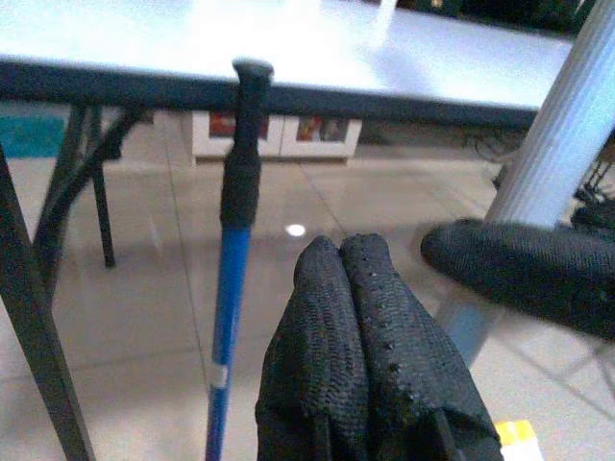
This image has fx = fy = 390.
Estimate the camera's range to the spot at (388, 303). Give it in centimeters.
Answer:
Approx. 6.6 centimeters
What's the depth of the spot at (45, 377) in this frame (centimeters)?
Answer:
Approx. 38.6 centimeters
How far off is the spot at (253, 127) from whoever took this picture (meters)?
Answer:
Approx. 0.217 meters
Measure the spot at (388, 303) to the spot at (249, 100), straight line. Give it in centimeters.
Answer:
Approx. 16.8 centimeters
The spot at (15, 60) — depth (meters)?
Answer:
Approx. 0.182 meters
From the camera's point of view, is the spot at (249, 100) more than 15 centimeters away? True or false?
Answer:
True
